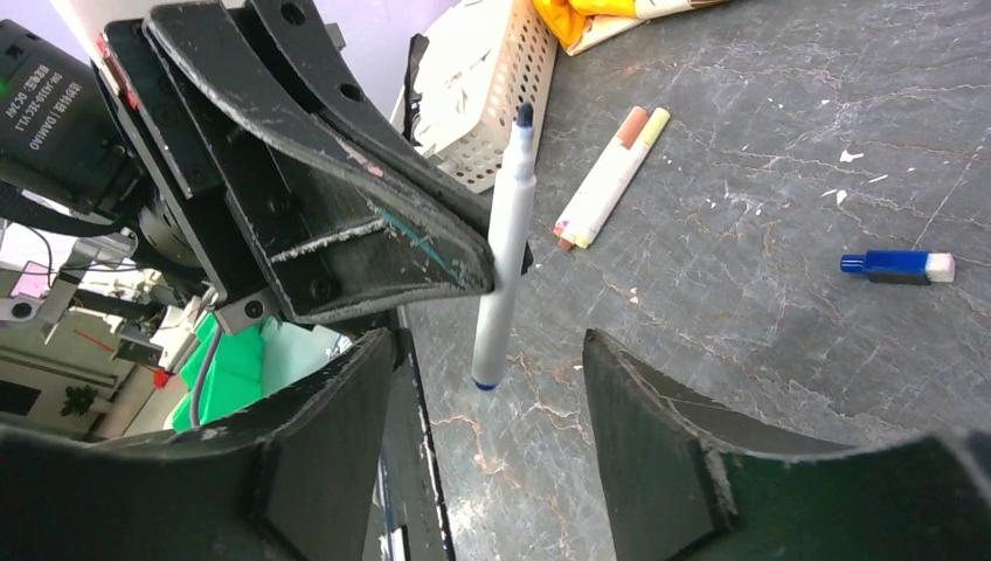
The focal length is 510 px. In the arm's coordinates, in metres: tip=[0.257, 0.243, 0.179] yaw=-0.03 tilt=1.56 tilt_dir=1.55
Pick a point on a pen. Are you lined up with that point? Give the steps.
Pen: pixel (514, 175)
Where the gripper would land if it went straight down: (487, 338)
Offset right in the image ~ 0.044 m
Offset up in the image ~ 0.005 m
Image right, in the arm's axes = (cos(yaw), sin(yaw)) = (cos(-0.03), sin(-0.03)) = (1.000, -0.030)
Image up, in the arm's axes = (-sin(yaw), cos(yaw)) = (0.030, 1.000)
Move = offset right * image right + offset up * image up = 0.044 * (1.000, -0.030) + 0.005 * (0.030, 1.000) = (0.044, 0.004) m
Goal = tip + move = (0.257, 0.243) + (0.044, 0.004) = (0.301, 0.247) m
Distance to move = sqrt(0.044**2 + 0.004**2) = 0.044 m
Lined up (within 0.02 m)? 0.044 >= 0.02, so no
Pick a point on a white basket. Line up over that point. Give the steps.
White basket: pixel (521, 63)
Where the gripper would land if it went straight down: (487, 338)
Offset right in the image ~ -0.071 m (measured parallel to the ground, though from here the point appears right of the landing spot)
Offset up in the image ~ 0.410 m
Image right, in the arm's axes = (cos(yaw), sin(yaw)) = (cos(-0.03), sin(-0.03)) = (1.000, -0.030)
Image up, in the arm's axes = (-sin(yaw), cos(yaw)) = (0.030, 1.000)
Move = offset right * image right + offset up * image up = -0.071 * (1.000, -0.030) + 0.410 * (0.030, 1.000) = (-0.059, 0.412) m
Goal = tip + move = (0.257, 0.243) + (-0.059, 0.412) = (0.198, 0.655) m
Distance to move = sqrt((-0.059)**2 + 0.412**2) = 0.416 m
Lined up before moving (within 0.02 m)? 0.416 >= 0.02, so no
